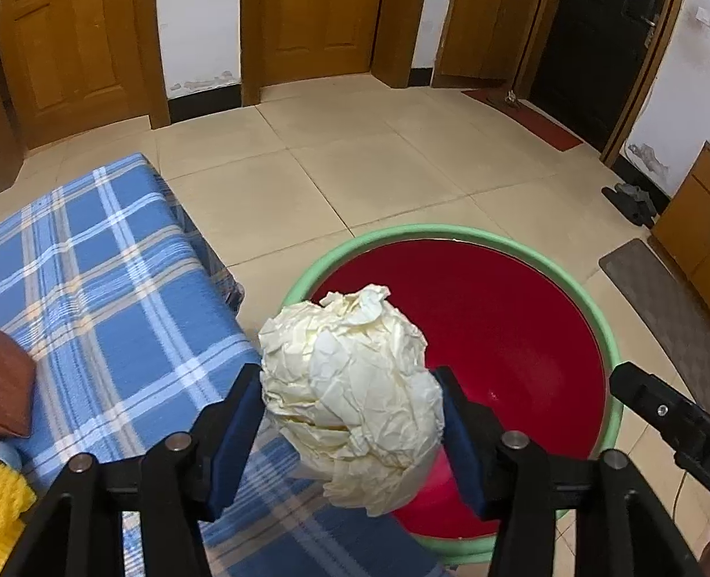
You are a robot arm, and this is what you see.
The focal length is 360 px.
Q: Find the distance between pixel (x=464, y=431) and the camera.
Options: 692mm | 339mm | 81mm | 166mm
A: 81mm
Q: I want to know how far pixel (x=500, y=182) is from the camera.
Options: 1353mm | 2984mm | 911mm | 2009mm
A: 1353mm
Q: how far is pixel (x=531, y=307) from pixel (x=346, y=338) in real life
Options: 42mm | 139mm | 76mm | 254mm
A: 254mm
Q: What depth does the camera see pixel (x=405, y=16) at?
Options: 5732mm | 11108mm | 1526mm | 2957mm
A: 1526mm
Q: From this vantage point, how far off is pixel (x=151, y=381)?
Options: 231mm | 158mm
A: 158mm
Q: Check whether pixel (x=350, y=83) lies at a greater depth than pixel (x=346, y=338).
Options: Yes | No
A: Yes
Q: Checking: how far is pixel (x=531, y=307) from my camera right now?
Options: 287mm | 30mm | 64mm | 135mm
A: 287mm
